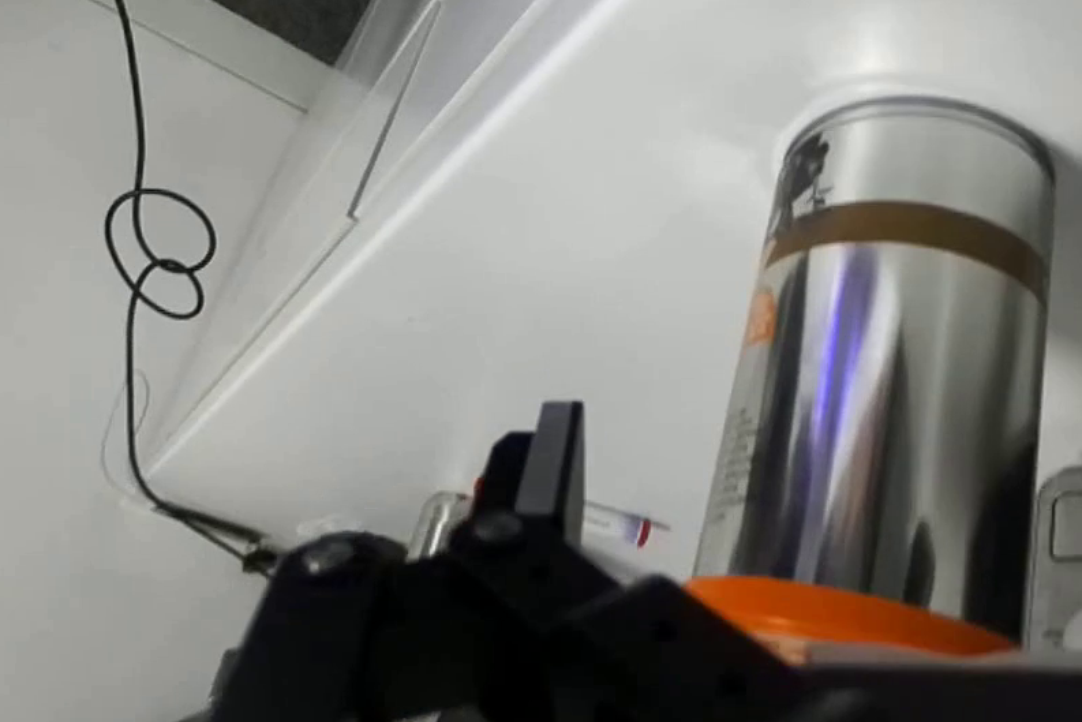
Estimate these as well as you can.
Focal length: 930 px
[INFO] the can seen at column 897, row 401 breadth (cm): 6.9
[INFO] depth to the can seen at column 897, row 401 (cm): 19.8
